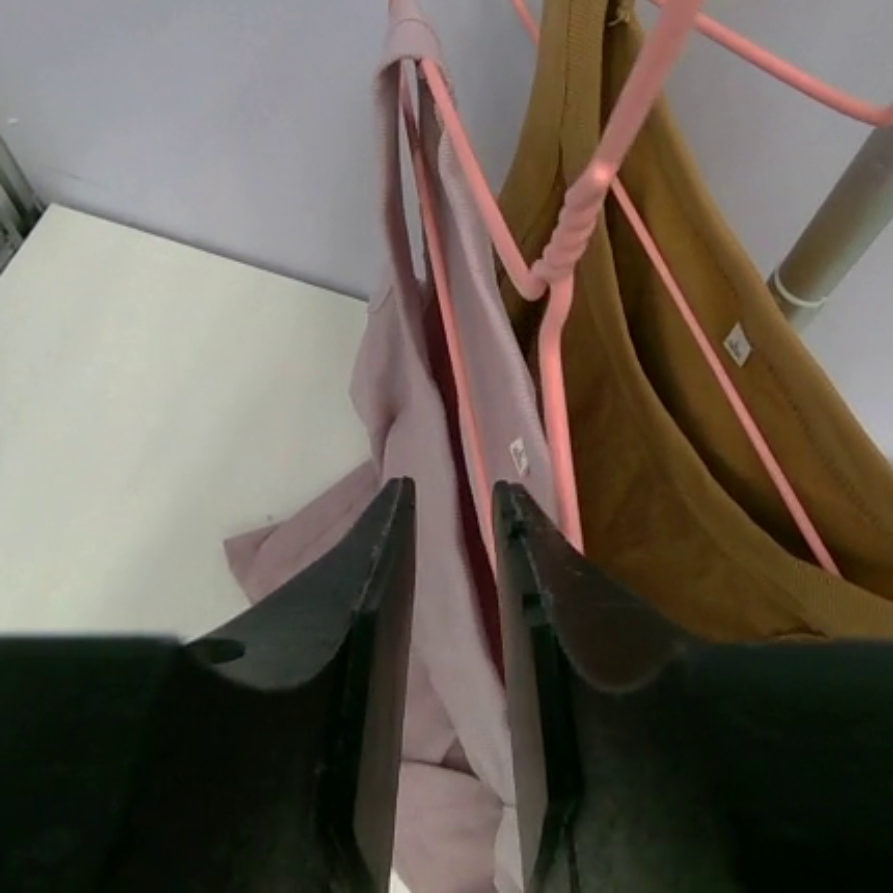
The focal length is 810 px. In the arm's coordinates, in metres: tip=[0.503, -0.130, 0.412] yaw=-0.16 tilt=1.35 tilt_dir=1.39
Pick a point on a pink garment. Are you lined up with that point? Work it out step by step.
Pink garment: at (457, 840)
Where the gripper would land, going straight down: (385, 731)
Error right in the picture ≈ 0.046 m
Error up in the picture ≈ -0.060 m
Picture right, in the arm's axes = (cos(yaw), sin(yaw)) = (cos(-0.16), sin(-0.16)) = (0.987, -0.159)
Picture up, in the arm's axes = (-sin(yaw), cos(yaw)) = (0.159, 0.987)
Move = error right × picture right + error up × picture up = 0.046 × (0.987, -0.159) + (-0.060) × (0.159, 0.987) = (0.036, -0.067) m
New position = tip + move = (0.503, -0.130) + (0.036, -0.067) = (0.539, -0.197) m
Distance to move = √(0.036² + (-0.067)²) = 0.076 m
Lined up (within 0.02 m)? 0.076 ≥ 0.02, so no
